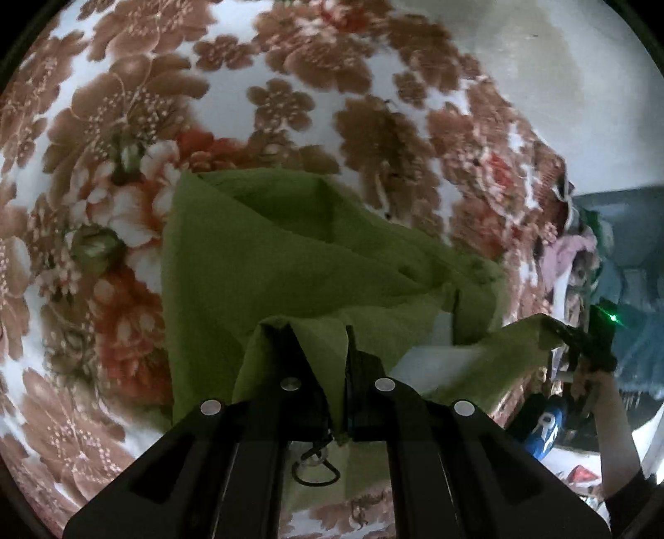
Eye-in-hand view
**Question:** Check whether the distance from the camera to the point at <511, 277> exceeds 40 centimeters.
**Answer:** yes

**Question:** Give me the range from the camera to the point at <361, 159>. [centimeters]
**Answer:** roughly 31.5 centimeters

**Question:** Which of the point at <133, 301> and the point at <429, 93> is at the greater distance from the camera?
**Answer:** the point at <429, 93>

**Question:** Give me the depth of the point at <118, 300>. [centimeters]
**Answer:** roughly 17.5 centimeters

